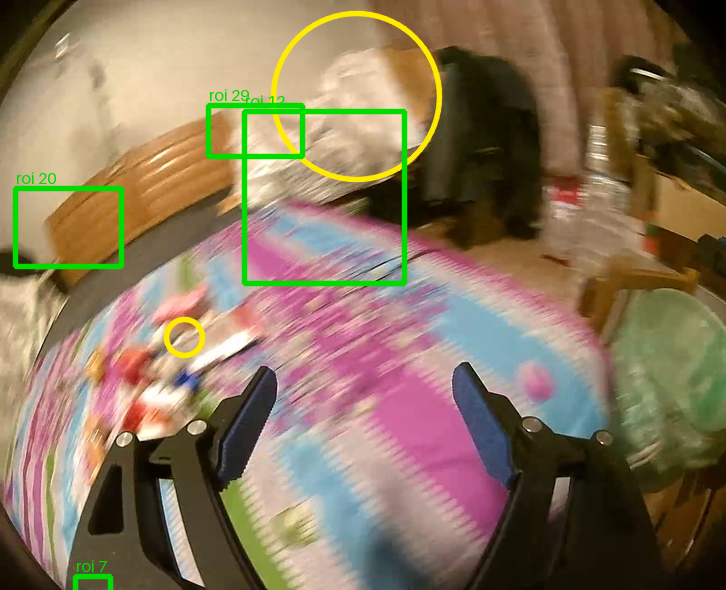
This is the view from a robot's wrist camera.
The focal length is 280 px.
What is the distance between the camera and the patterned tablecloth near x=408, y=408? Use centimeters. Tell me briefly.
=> Around 24.2 cm.
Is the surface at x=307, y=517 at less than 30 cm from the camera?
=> Yes.
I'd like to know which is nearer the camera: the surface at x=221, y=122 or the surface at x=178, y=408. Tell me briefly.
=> The surface at x=178, y=408 is closest.
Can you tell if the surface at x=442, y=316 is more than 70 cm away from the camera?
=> No.
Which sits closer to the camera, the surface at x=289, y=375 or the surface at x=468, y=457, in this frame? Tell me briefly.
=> The nearer one is the surface at x=468, y=457.
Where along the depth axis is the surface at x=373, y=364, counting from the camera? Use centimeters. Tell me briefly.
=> About 29.1 cm from the camera.
